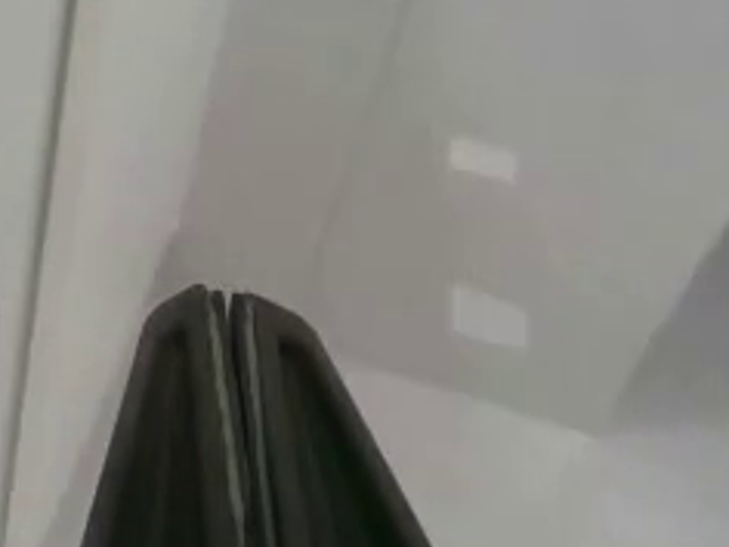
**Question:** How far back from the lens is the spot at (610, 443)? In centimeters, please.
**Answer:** That's 149.9 centimeters.

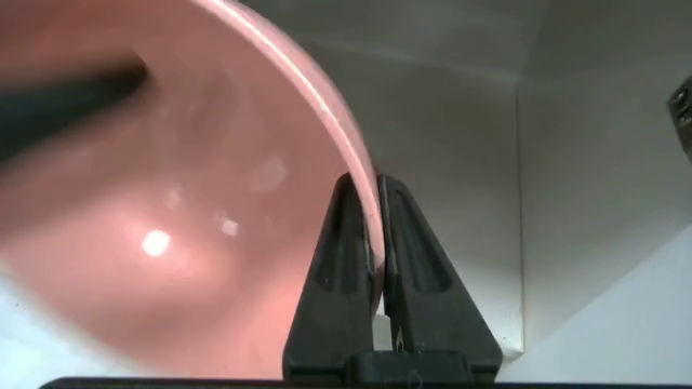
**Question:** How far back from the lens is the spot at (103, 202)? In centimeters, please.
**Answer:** That's 15.5 centimeters.

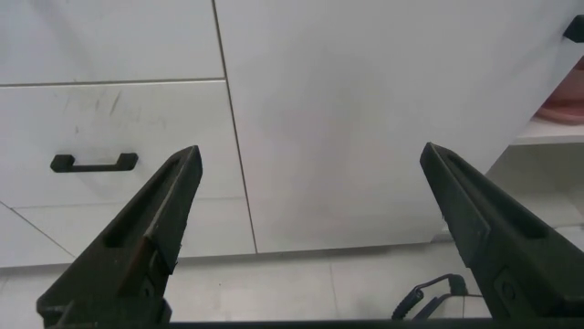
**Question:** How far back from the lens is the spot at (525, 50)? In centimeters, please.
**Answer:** That's 32.2 centimeters.

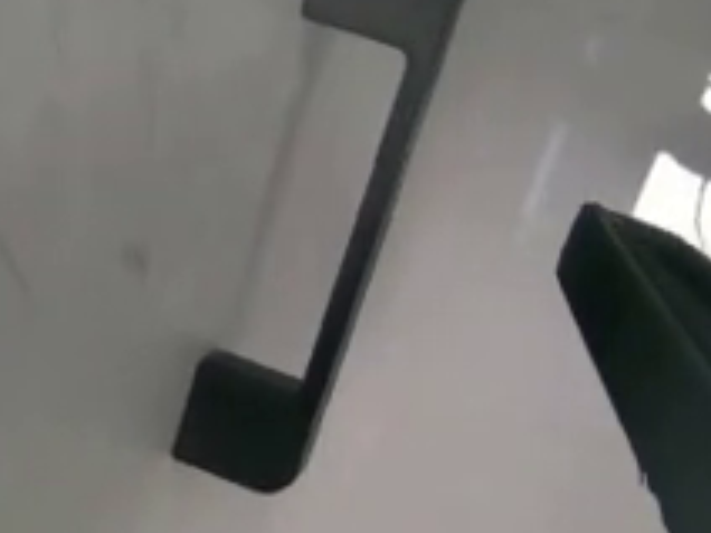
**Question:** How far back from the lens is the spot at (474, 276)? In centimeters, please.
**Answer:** That's 64.3 centimeters.

